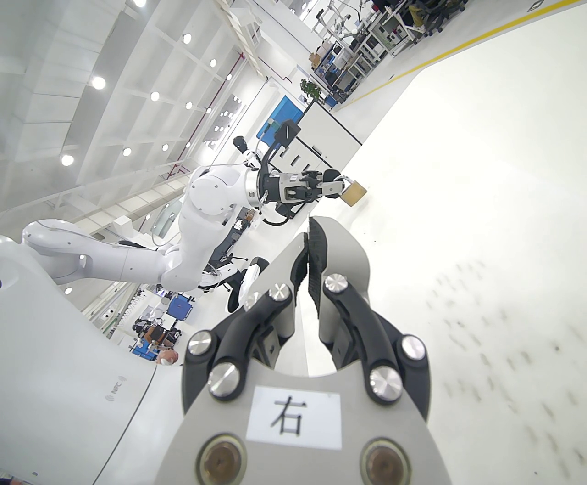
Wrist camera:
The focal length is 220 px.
- closer one? the surface at (390,373) / the padlock at (355,192)
- the surface at (390,373)
- closer one? the surface at (438,82) / the surface at (398,20)
- the surface at (438,82)
- closer one? the surface at (469,427) / the surface at (159,127)
- the surface at (469,427)
- closer one? the surface at (235,103) / the surface at (159,446)
- the surface at (159,446)
- distance from the surface at (398,20) to the padlock at (355,192)? Roughly is fine.
- Straight line: 196 inches.
- Based on this photo, what's the distance between the surface at (159,127) and the surface at (469,427)? Roughly is fine.
- About 246 inches.
